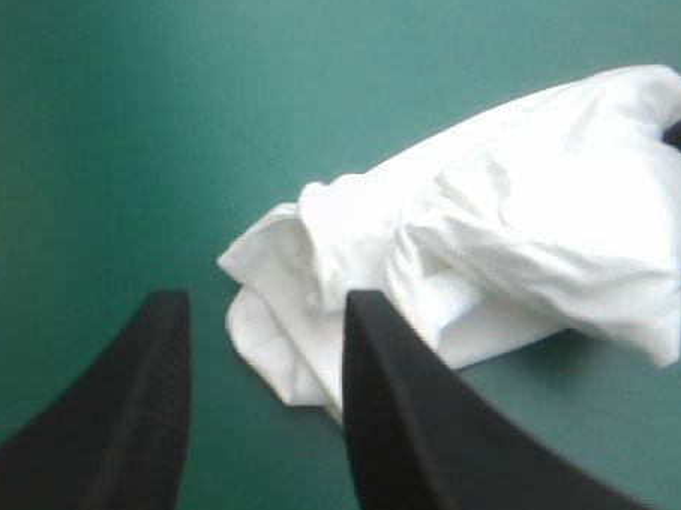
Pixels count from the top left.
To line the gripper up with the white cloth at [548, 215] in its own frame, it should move 11.6 cm right and 6.1 cm down.
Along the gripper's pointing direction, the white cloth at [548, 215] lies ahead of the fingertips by 17.2 cm.
